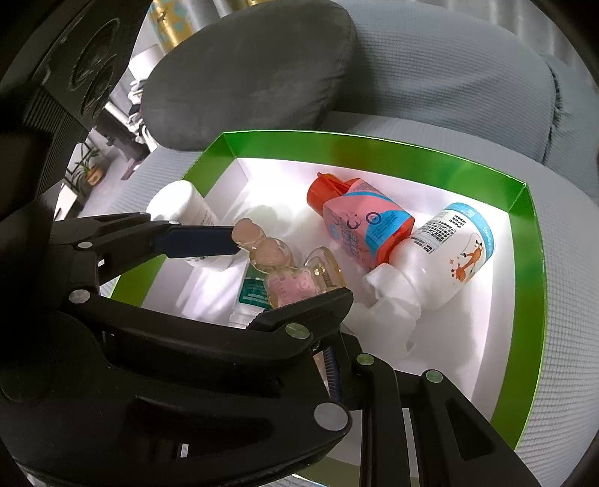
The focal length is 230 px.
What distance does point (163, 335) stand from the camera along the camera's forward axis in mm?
43

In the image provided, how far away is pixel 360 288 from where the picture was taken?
0.165 m

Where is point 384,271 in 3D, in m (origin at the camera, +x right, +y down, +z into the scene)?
(0.050, 0.009, 0.127)

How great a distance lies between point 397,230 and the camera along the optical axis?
0.428ft

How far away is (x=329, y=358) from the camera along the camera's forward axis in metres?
0.079

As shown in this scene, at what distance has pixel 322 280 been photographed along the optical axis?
11.4 cm

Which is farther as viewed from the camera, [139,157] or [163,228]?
[139,157]

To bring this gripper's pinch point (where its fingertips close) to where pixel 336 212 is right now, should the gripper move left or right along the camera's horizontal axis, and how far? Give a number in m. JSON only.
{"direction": "right", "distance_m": 0.024}

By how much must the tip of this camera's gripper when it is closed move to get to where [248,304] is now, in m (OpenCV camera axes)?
(-0.032, -0.006, 0.013)

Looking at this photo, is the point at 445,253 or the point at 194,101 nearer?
the point at 445,253

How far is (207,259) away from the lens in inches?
6.88

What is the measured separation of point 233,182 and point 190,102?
0.174m

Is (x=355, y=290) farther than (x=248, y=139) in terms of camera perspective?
No

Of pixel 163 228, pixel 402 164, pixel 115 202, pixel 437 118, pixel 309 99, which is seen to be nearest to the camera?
pixel 163 228

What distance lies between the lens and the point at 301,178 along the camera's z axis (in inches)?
8.37

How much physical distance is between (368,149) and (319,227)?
79 mm

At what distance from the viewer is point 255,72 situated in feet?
0.662

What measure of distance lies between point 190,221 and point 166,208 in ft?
0.073

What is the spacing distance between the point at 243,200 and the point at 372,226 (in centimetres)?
15.2

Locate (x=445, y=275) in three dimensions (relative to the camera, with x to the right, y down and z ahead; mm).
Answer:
(84, 11, 112)

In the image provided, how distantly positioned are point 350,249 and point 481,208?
4.59 inches

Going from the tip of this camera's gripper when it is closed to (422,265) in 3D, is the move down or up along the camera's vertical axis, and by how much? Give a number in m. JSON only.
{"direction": "up", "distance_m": 0.032}

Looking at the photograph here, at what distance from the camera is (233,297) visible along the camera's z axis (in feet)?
0.614

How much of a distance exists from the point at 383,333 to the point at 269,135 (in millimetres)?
174

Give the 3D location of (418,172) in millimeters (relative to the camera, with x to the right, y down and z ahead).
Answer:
(91, -63, 149)

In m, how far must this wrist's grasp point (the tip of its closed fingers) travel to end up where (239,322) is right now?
0.039

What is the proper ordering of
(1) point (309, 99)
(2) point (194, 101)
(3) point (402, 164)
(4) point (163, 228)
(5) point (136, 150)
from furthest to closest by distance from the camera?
(5) point (136, 150) > (2) point (194, 101) > (1) point (309, 99) > (3) point (402, 164) > (4) point (163, 228)
